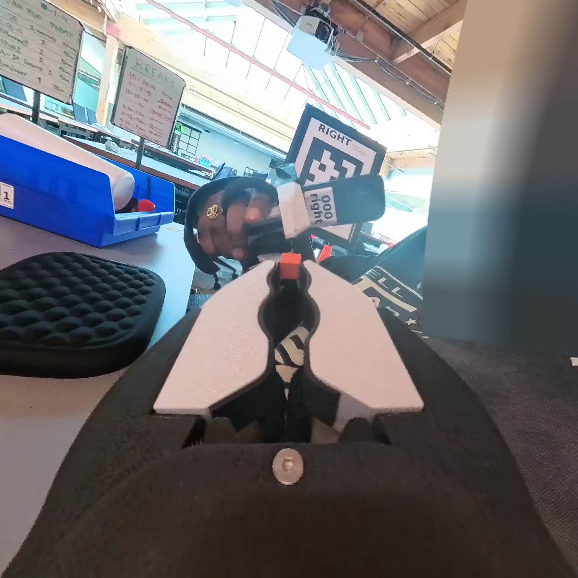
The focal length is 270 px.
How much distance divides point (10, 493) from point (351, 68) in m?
4.971

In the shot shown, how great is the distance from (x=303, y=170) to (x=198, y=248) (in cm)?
50.9

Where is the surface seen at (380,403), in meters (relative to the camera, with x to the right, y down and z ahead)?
(0.022, 0.027, 0.064)

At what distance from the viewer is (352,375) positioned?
0.233 feet

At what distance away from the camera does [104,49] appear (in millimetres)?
4872

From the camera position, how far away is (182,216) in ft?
7.332

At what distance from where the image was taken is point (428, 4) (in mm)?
2966

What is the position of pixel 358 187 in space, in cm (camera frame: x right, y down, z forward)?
(6.8, -10.1, 25.7)

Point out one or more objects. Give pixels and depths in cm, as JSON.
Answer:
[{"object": "blue bin", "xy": [77, 193], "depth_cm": 34.0}, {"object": "small orange cube", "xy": [290, 267], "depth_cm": 13.2}, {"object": "grey worktop", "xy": [15, 398], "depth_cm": 15.3}]

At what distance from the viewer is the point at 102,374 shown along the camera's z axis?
187 millimetres

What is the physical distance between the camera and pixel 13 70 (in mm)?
1034

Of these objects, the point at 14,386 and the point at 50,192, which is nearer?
the point at 14,386

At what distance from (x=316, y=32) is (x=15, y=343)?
13.159ft

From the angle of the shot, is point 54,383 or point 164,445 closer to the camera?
point 164,445

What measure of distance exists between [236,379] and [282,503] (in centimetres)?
3.1

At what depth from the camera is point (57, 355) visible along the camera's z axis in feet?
0.563

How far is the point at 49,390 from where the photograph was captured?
0.164 meters
